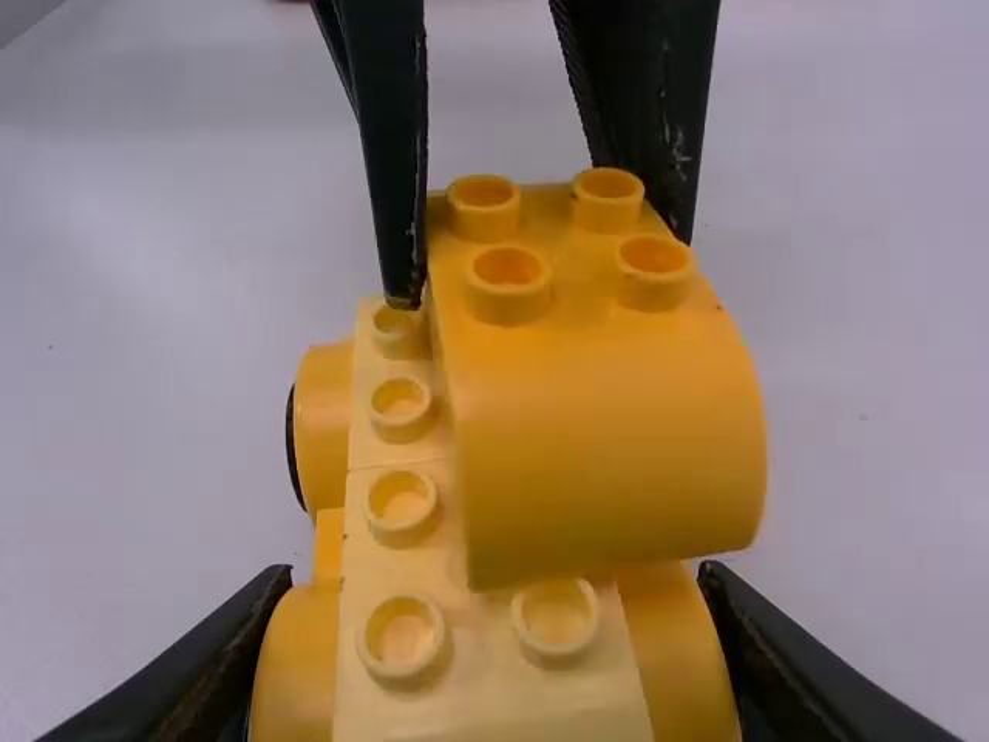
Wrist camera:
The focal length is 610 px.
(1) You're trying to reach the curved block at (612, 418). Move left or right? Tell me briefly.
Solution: Should be right.
